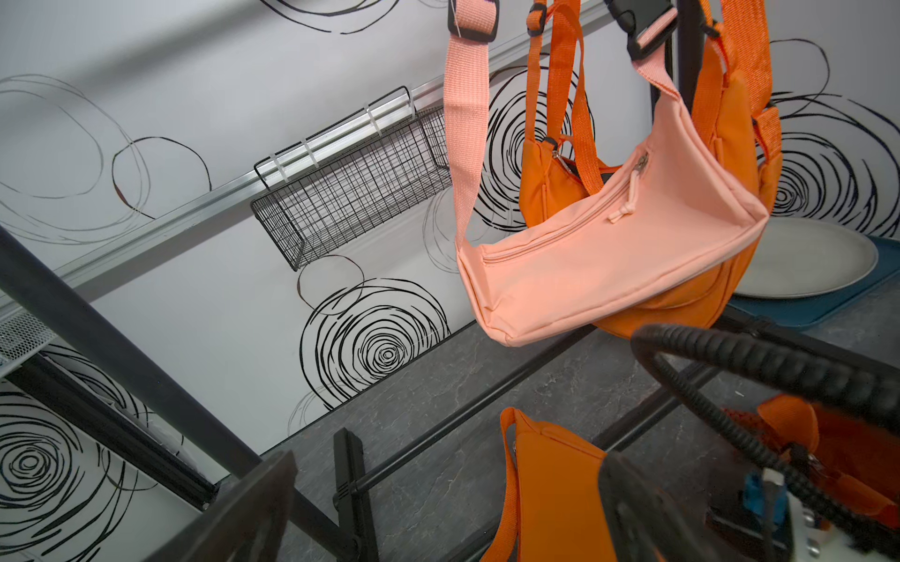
- Estimate the camera's range to the smaller orange bag seen at column 554, row 518.
- 30.5 centimeters
- The strap seen at column 511, row 508: offset from the fingertips, in the hand frame?
- 6.7 centimeters right; 25.5 centimeters down; 13.1 centimeters forward
- What lateral correction lines the TCP up with the smaller orange bag seen at column 554, row 518?
- 10.5 centimeters right
- Should the arm shift up or down, in the image from its camera, to be aimed at the smaller orange bag seen at column 554, row 518?
- down
